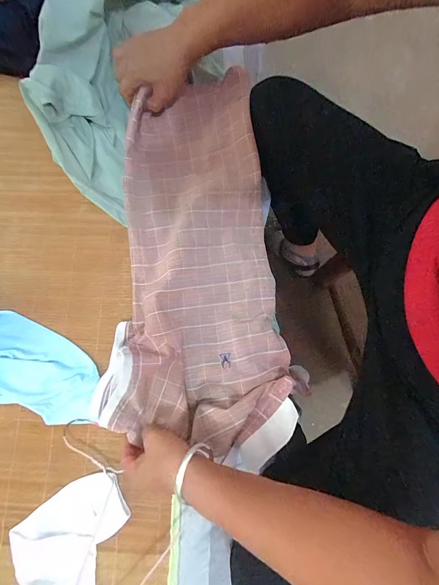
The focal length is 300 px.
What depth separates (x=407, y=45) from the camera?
90.5 centimetres

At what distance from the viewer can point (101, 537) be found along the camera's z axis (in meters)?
0.43

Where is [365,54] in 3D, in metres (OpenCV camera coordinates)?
(0.436, -0.714, 0.892)

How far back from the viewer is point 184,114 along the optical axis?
51.2 centimetres

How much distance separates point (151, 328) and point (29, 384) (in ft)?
0.72

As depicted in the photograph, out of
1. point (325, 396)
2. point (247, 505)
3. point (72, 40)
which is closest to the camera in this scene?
point (247, 505)

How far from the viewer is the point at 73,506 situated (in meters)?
0.44

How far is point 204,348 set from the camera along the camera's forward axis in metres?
0.45

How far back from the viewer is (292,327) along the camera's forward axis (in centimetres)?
84.0

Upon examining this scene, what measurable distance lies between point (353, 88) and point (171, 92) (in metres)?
0.79

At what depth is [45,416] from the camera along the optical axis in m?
0.45

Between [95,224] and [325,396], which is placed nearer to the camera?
[95,224]

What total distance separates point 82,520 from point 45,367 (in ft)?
0.74

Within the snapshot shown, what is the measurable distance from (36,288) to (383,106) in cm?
118.9

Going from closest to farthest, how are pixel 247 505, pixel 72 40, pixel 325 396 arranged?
pixel 247 505 < pixel 72 40 < pixel 325 396

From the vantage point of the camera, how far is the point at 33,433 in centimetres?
46.0

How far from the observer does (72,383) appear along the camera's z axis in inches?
18.19

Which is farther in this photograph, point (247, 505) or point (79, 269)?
point (79, 269)

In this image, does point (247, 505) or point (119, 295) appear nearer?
point (247, 505)

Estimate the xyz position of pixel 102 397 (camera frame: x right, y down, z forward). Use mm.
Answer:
(-174, 156, 446)

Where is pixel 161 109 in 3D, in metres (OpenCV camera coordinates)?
(-0.097, -0.306, 0.492)

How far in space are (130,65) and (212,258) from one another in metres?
0.31
